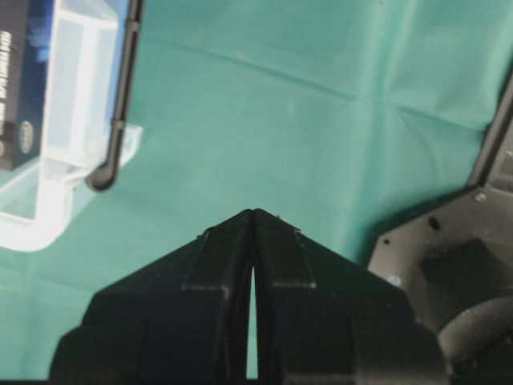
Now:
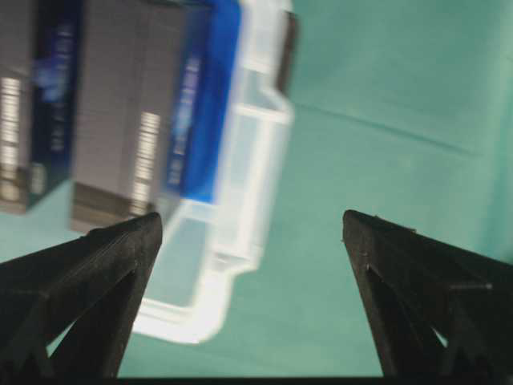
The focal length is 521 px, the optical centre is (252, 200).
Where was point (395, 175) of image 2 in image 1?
[279, 118]
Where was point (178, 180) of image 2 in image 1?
hidden
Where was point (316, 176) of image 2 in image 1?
[204, 119]
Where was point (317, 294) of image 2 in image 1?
hidden
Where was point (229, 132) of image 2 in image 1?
[53, 37]
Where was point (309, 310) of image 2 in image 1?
hidden
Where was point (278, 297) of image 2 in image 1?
[173, 241]
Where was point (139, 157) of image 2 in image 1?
out of view
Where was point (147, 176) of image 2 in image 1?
[4, 96]
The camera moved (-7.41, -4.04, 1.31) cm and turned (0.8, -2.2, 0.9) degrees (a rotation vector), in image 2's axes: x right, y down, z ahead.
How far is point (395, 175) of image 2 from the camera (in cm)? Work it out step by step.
In image 1: (279, 118)
Lens distortion: small
With the camera's turn undone = (279, 118) rotated by (-0.8, 2.2, -0.9) degrees = (298, 125)
Parallax in x = 298 - 395 = -97 px
Pixels from centre = 298 - 252 = 46 px
Depth = (focal length × move right - pixels from centre × move ahead) / parallax = (521 × (-7.41) - 46 × 1.31) / (-97) = (-3860.61 - 60.26) / (-97) = -3920.87 / (-97) = 40.4 cm
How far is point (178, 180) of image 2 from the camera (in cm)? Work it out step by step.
In image 1: hidden, so can't triangulate
Estimated depth ≈ 34.3 cm
